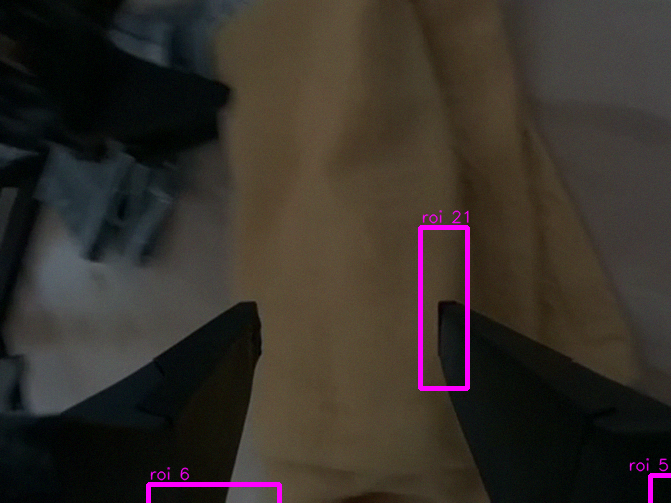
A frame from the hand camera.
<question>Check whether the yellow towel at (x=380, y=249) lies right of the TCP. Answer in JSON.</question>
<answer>{"value": true}</answer>
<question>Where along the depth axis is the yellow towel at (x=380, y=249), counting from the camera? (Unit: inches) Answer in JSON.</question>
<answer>{"value_in": 6.9}</answer>
